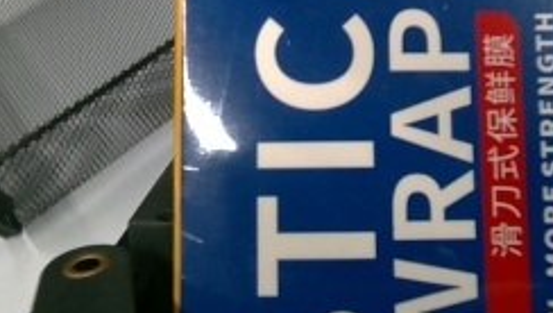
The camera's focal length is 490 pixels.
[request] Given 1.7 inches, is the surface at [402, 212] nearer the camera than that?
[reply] no
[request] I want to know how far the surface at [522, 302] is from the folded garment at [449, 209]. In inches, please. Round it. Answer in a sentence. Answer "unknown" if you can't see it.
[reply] unknown
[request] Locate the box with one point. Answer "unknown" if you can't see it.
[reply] [397, 157]
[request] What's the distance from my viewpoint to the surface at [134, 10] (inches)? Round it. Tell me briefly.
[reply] Somewhere near 13 inches.
